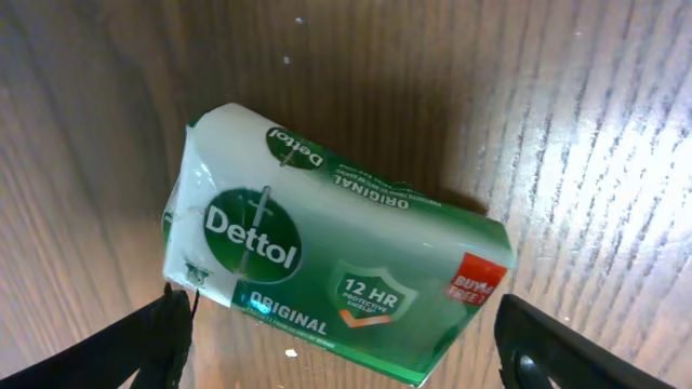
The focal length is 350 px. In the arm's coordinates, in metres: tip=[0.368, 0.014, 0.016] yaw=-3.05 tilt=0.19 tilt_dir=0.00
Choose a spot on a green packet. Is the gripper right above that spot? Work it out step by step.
Green packet: pixel (314, 244)
Going straight down, the gripper lands at: (342, 321)
Offset right in the picture ≈ -0.006 m
Offset up in the picture ≈ 0.025 m
Picture right, in the arm's axes = (cos(yaw), sin(yaw)) = (cos(-3.05), sin(-3.05)) = (-0.996, -0.091)
Picture up, in the arm's axes = (-sin(yaw), cos(yaw)) = (0.091, -0.996)
Move = offset right · picture right + offset up · picture up = -0.006 · (-0.996, -0.091) + 0.025 · (0.091, -0.996) = (0.008, -0.024) m
New position = tip + move = (0.368, 0.014) + (0.008, -0.024) = (0.376, -0.010) m
Distance to move = √(0.008² + (-0.024)²) = 0.025 m
Lined up (within 0.02 m)? 0.025 ≥ 0.02, so no
